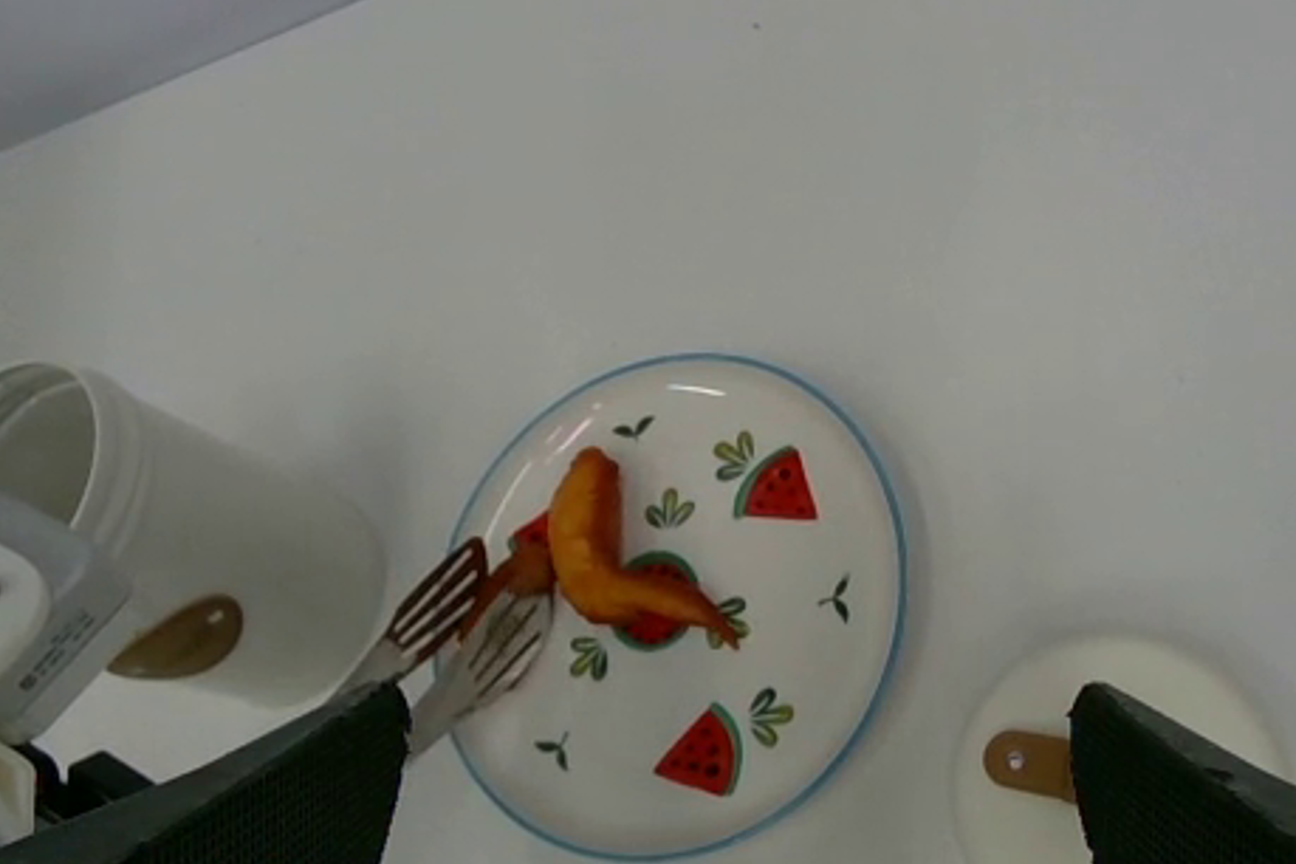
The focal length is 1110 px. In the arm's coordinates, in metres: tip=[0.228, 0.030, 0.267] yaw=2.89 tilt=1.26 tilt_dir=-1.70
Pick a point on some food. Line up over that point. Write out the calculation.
Food: at (602, 591)
Going straight down, the gripper lands at: (1005, 851)
Gap right in the image ≈ -0.147 m
Gap up in the image ≈ 0.104 m
Image right, in the arm's axes = (cos(yaw), sin(yaw)) = (cos(2.89), sin(2.89)) = (-0.969, 0.249)
Image up, in the arm's axes = (-sin(yaw), cos(yaw)) = (-0.249, -0.969)
Move = gap right × image right + gap up × image up = -0.147 × (-0.969, 0.249) + 0.104 × (-0.249, -0.969) = (0.117, -0.137) m
New position = tip + move = (0.228, 0.030) + (0.117, -0.137) = (0.345, -0.107) m
Length of the move = √(0.117² + (-0.137)²) = 0.180 m
Lined up already (within 0.02 m)? 0.180 ≥ 0.02, so no
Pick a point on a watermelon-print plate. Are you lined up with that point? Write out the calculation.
Watermelon-print plate: at (653, 741)
Going straight down, the gripper lands at: (1005, 851)
Gap right in the image ≈ -0.134 m
Gap up in the image ≈ 0.047 m
Image right, in the arm's axes = (cos(yaw), sin(yaw)) = (cos(2.89), sin(2.89)) = (-0.969, 0.249)
Image up, in the arm's axes = (-sin(yaw), cos(yaw)) = (-0.249, -0.969)
Move = gap right × image right + gap up × image up = -0.134 × (-0.969, 0.249) + 0.047 × (-0.249, -0.969) = (0.118, -0.079) m
New position = tip + move = (0.228, 0.030) + (0.118, -0.079) = (0.346, -0.049) m
Length of the move = √(0.118² + (-0.079)²) = 0.142 m
Lined up (within 0.02 m)? 0.142 ≥ 0.02, so no
